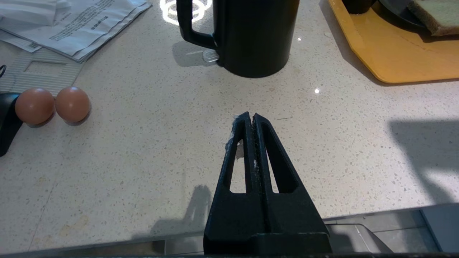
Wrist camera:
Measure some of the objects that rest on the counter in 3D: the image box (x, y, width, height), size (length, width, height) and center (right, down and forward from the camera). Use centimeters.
1. brown egg: [55, 87, 35, 36]; [4.6, 4.0, 3.7]; [-23.5, -3.2, 35.2] cm

